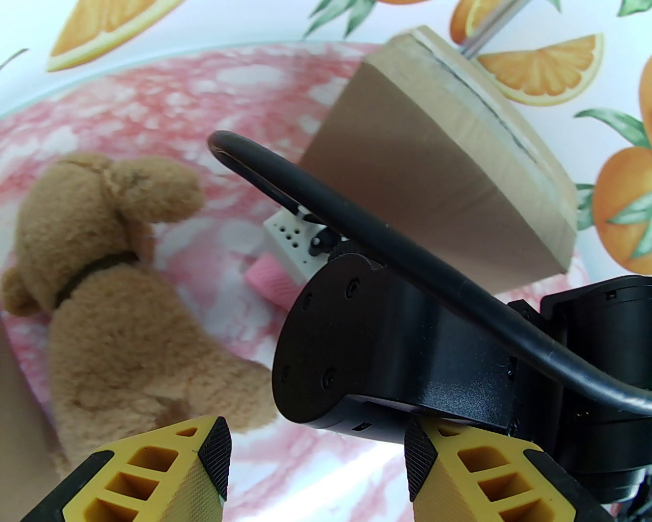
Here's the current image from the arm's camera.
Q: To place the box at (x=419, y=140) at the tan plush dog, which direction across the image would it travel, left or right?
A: Left
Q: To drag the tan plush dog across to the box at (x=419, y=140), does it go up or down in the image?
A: Up
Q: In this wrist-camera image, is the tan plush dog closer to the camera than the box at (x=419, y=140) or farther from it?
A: Closer
